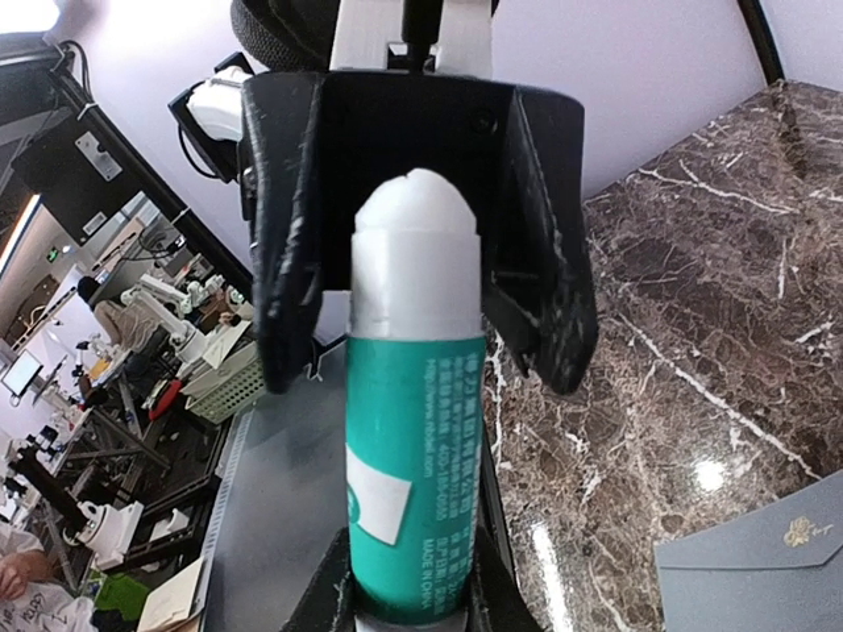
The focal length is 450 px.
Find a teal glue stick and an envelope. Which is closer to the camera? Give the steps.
Teal glue stick: pixel (416, 342), depth ≈ 6.4 cm
Envelope: pixel (761, 572), depth ≈ 19.4 cm
Depths: 6.4 < 19.4
Closer: teal glue stick
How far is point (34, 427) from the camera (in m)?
2.427
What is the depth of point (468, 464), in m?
0.069
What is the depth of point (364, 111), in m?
0.116
